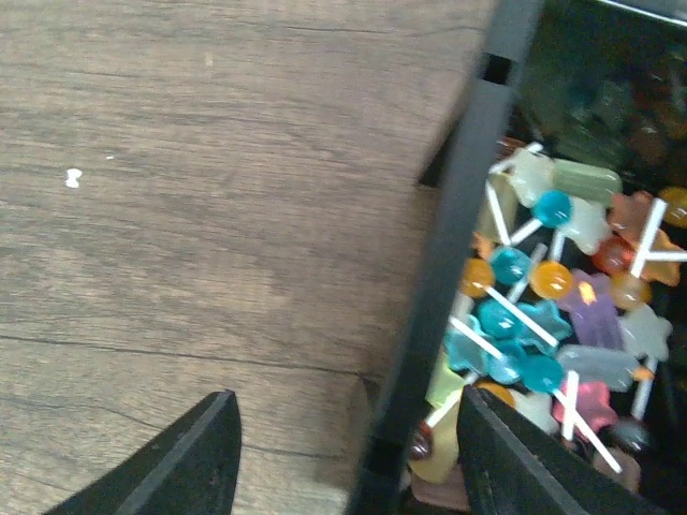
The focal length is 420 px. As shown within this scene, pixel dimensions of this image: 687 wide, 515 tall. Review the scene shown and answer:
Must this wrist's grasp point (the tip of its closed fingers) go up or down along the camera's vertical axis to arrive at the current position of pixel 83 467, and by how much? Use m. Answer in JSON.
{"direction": "down", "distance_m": 0.044}

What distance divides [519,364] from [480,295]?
0.027 meters

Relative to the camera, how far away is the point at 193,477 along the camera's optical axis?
0.227 feet

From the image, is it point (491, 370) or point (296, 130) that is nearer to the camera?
point (491, 370)

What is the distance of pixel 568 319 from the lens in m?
0.149

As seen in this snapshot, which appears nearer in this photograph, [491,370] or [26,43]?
[491,370]

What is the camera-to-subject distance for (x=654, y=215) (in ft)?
0.491

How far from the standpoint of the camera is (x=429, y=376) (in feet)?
0.256

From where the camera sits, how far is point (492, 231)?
153 mm

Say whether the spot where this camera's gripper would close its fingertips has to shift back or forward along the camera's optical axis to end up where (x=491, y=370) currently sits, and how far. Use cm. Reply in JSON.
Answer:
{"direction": "forward", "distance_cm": 4.9}

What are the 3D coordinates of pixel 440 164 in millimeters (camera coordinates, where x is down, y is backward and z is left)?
(-36, -157, -35)

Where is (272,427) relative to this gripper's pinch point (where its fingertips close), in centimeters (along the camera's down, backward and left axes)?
(2.9, -6.6, 3.0)

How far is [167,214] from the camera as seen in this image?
0.170m

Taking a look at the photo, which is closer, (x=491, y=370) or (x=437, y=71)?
(x=491, y=370)

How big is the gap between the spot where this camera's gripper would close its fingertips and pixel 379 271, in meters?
0.081

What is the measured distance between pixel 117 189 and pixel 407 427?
15.4 centimetres

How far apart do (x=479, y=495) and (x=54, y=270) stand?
17.2cm

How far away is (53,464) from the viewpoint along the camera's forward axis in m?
0.158

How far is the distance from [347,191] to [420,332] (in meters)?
0.103

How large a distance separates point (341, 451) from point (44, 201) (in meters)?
0.156

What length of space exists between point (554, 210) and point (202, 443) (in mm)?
138

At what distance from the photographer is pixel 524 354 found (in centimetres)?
14.5

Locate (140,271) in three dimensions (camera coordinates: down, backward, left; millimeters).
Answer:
(4, -167, 83)

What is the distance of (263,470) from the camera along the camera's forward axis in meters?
0.159

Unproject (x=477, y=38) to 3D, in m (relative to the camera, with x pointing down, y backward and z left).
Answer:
(-0.098, -0.183, -0.057)
